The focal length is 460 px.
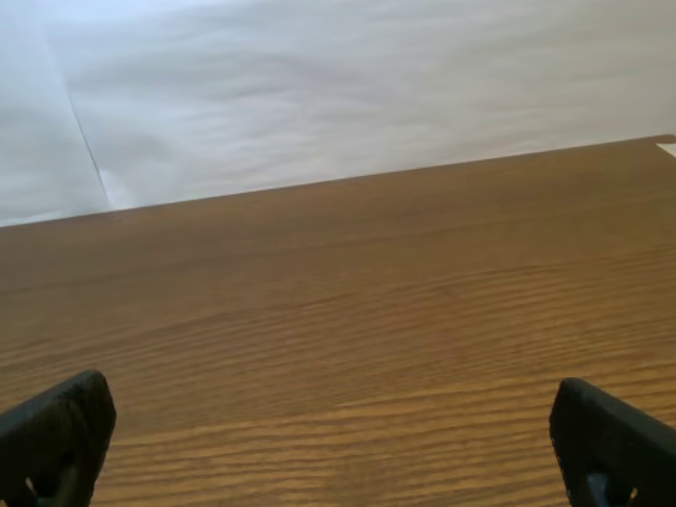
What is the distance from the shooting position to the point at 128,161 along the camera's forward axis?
1.926 ft

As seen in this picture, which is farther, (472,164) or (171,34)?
(472,164)

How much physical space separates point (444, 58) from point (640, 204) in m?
0.284

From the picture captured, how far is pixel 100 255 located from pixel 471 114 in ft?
1.627

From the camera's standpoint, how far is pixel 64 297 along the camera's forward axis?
0.452m

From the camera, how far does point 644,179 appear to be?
22.26 inches

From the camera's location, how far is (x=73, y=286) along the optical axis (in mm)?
468

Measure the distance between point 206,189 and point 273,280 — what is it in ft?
0.781

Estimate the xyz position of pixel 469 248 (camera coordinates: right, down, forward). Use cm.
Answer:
(13.3, -0.5, 46.9)

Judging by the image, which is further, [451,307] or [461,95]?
[461,95]

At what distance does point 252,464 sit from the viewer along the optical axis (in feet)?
0.919

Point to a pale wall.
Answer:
[345, 85]

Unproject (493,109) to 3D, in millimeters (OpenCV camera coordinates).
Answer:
(207, -192, 619)

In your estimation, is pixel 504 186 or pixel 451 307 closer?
pixel 451 307

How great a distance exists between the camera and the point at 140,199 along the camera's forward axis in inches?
24.27

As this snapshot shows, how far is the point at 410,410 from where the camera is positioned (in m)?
0.306

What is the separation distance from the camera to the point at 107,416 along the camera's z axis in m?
0.098

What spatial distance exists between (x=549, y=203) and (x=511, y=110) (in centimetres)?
16.3
